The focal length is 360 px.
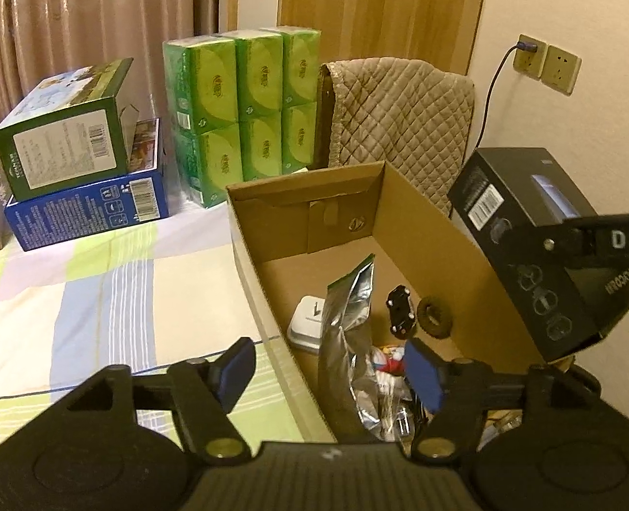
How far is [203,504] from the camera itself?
4.5cm

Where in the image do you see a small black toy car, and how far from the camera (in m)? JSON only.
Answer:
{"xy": [400, 305], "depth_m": 0.420}

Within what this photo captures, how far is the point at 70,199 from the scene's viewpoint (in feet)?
1.489

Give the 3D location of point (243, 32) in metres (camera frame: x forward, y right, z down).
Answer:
(0.488, -0.116, -0.351)

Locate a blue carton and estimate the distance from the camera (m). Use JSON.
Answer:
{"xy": [88, 207], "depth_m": 0.476}

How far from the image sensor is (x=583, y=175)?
578mm

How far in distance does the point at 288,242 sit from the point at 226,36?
1.085 feet

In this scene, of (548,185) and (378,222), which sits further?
(378,222)

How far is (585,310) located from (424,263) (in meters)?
0.289

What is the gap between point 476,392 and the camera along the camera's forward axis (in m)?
0.079

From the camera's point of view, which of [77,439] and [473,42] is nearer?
[77,439]

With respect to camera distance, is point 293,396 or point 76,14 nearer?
point 293,396

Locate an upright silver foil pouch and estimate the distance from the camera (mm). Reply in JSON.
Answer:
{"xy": [349, 337], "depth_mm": 293}

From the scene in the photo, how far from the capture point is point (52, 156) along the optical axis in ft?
1.320

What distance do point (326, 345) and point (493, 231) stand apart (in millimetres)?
159

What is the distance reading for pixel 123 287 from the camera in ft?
1.434

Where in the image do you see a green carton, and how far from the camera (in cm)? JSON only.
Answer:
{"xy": [64, 144], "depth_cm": 40.1}

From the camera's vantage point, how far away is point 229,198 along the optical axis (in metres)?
0.380

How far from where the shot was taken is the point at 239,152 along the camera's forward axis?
1.836ft

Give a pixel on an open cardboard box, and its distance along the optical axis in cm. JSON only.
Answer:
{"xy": [443, 240], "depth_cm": 38.5}

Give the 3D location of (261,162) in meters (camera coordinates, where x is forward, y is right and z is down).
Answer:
(0.605, -0.091, -0.160)

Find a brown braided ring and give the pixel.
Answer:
(433, 310)

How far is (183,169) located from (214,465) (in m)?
0.564
